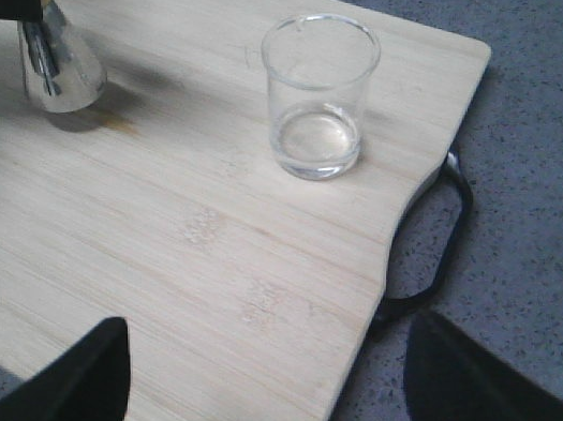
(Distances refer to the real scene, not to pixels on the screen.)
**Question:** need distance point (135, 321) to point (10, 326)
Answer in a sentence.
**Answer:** The 3D distance between point (135, 321) and point (10, 326) comes to 0.050 m.

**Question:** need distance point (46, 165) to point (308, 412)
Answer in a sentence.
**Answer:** The 3D distance between point (46, 165) and point (308, 412) comes to 0.171 m.

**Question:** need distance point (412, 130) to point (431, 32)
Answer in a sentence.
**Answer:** The 3D distance between point (412, 130) and point (431, 32) comes to 0.082 m.

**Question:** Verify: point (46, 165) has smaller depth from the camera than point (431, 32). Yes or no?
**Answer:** Yes.

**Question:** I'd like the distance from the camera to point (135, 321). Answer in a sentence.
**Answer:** Point (135, 321) lies at roughly 0.211 m from the camera.

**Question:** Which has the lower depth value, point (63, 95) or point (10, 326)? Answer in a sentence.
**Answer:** For point (63, 95) versus point (10, 326), closer to the camera is point (10, 326).

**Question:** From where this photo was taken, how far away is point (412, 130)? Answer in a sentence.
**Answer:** As far as I can tell, point (412, 130) is 0.272 m from the camera.

